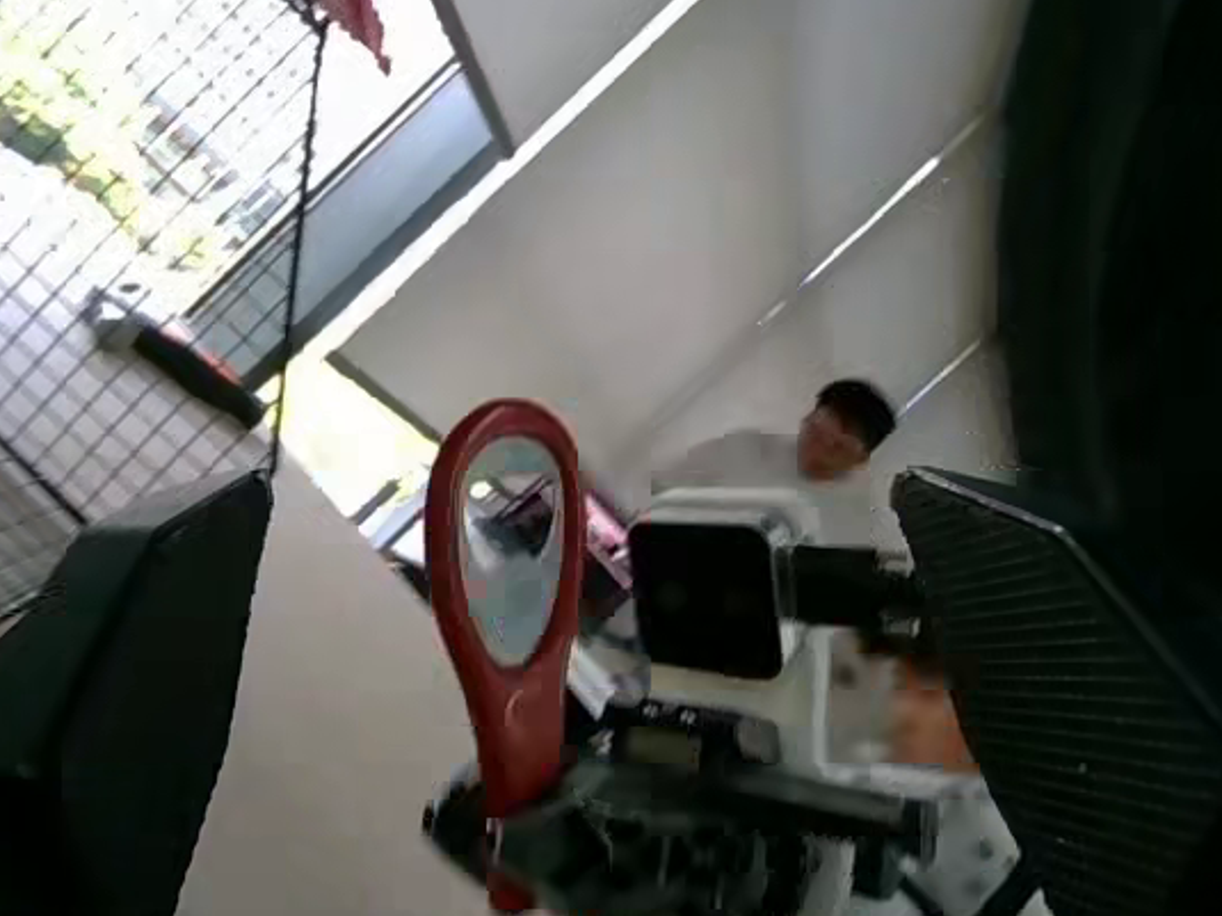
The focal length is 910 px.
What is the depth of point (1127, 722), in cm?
6.4
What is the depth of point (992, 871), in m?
0.268
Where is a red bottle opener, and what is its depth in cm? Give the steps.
Pixel: (508, 599)
Edge pixels: (504, 400), (504, 816)
Apparent span = 816 − 400 = 416 px
Physical span ≈ 6.6 cm
Distance = focal length × physical span ÷ apparent span = 910 × 6.6 ÷ 416 = 14.4 cm
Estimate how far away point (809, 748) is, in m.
0.203
